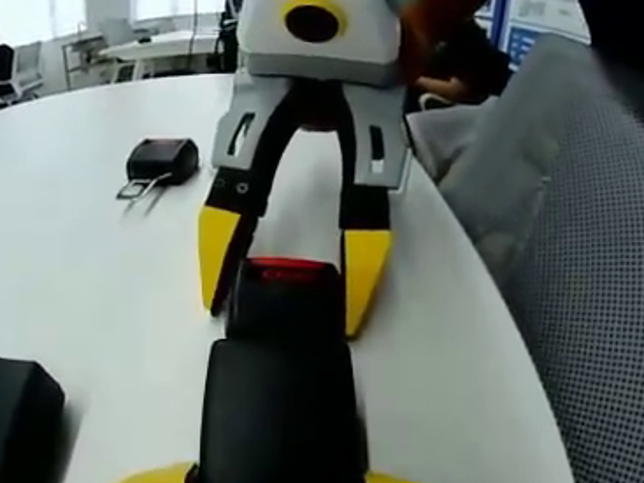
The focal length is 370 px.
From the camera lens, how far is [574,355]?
160 millimetres

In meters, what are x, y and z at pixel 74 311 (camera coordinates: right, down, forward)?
(-0.126, 0.033, 0.157)

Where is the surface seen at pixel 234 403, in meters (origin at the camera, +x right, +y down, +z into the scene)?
(-0.025, 0.047, 0.100)

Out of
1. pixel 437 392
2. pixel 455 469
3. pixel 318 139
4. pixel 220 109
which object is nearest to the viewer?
pixel 455 469

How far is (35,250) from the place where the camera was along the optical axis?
194mm

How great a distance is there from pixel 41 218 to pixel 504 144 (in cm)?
36.0

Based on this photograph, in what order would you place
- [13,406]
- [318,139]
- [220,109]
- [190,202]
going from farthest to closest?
[220,109] → [318,139] → [190,202] → [13,406]

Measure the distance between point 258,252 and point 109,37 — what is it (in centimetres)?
214.8

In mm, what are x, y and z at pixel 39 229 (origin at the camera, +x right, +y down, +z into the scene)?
(-202, -17, 213)

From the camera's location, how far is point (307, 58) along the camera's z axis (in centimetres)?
17.0

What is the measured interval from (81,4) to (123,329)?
13.590 feet

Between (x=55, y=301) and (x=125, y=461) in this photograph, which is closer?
(x=125, y=461)

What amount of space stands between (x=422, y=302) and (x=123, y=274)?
16.3cm

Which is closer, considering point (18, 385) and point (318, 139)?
point (18, 385)

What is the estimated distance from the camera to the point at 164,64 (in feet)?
5.867

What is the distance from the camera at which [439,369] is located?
15.7 cm

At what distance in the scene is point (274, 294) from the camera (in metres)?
0.148

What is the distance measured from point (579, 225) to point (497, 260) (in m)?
0.074

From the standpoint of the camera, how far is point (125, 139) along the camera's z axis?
1.164ft

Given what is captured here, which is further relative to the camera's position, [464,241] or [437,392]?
[464,241]

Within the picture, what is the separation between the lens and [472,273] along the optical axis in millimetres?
219

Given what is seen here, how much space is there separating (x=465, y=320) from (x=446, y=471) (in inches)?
3.39

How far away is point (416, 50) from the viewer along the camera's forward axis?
0.204 meters
